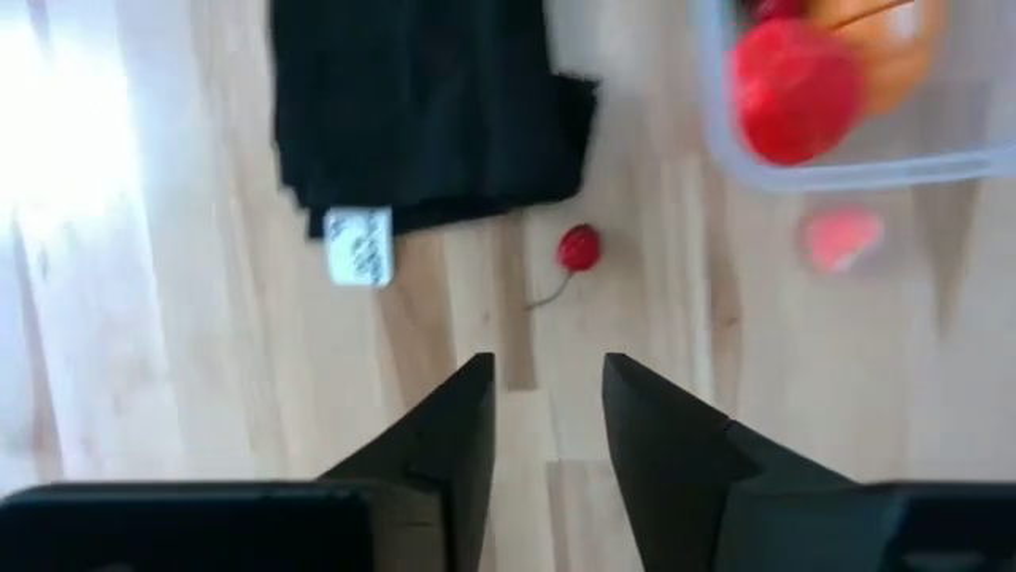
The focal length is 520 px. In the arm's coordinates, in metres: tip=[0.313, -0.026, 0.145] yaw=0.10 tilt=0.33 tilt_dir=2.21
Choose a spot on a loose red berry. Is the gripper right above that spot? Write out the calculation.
Loose red berry: at (580, 248)
Where the gripper would land: (585, 307)
Offset right in the image ≈ -0.002 m
Offset up in the image ≈ 0.029 m
Image right, in the arm's axes = (cos(yaw), sin(yaw)) = (cos(0.10), sin(0.10)) = (0.995, 0.100)
Image up, in the arm's axes = (-sin(yaw), cos(yaw)) = (-0.100, 0.995)
Move = offset right × image right + offset up × image up = -0.002 × (0.995, 0.100) + 0.029 × (-0.100, 0.995) = (-0.005, 0.029) m
New position = tip + move = (0.313, -0.026) + (-0.005, 0.029) = (0.308, 0.003) m
Length of the move = √((-0.005)² + 0.029²) = 0.029 m
Lined up (within 0.02 m)? 0.029 ≥ 0.02, so no
